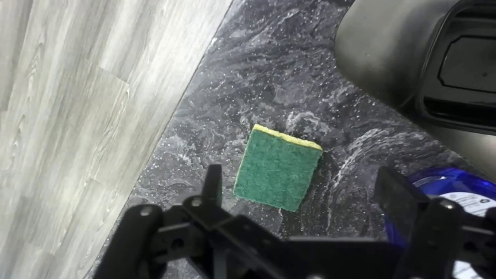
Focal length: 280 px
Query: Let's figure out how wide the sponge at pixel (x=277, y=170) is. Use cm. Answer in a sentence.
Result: The sponge at pixel (x=277, y=170) is approximately 7.2 cm in width.
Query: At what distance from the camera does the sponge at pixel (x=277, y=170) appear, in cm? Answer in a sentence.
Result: Seen from the camera, the sponge at pixel (x=277, y=170) lies at a depth of 28.4 cm.
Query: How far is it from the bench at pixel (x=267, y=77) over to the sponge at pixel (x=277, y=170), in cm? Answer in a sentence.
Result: The distance from the bench at pixel (x=267, y=77) to the sponge at pixel (x=277, y=170) is 9.1 cm.
